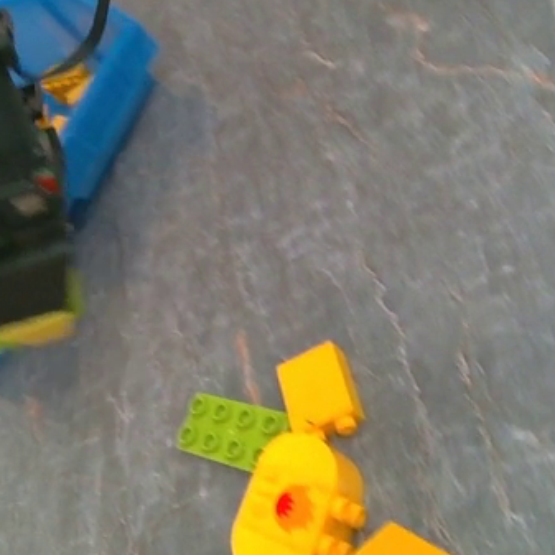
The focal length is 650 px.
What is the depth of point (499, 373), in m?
0.278
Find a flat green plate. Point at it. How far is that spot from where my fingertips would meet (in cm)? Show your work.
Where the fingertips would meet: pixel (252, 496), depth: about 9.4 cm
Flat green plate: pixel (231, 430), depth: about 32.8 cm
Ahead = object depth - fingertip depth = 32.8 - 9.4 = 23.4 cm
Right of the fingertips: about -0.8 cm
Down from the fingertips: about 5.3 cm
Straight-line distance = sqrt(ahead^2 + right^2 + down^2) = sqrt(23.4^2 + (-0.8)^2 + 5.3^2) = 24.0 cm
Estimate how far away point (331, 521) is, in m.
0.260
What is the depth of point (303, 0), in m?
0.503
